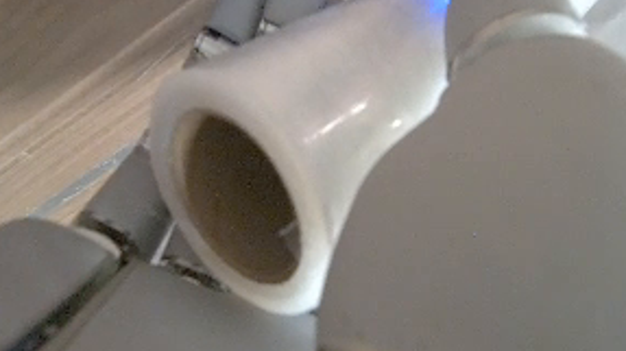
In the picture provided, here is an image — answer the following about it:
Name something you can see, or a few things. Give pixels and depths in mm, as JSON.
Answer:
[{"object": "white tube", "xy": [291, 151], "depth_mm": 76}]

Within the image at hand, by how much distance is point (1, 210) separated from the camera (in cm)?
24.4

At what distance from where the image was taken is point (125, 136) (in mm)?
246

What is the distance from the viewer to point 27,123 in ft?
0.582

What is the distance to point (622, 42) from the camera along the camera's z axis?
0.444 m

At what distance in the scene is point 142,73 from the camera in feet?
0.627

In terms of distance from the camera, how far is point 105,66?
171 millimetres

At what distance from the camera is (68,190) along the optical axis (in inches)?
10.81

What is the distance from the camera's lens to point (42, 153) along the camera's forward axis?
209 millimetres
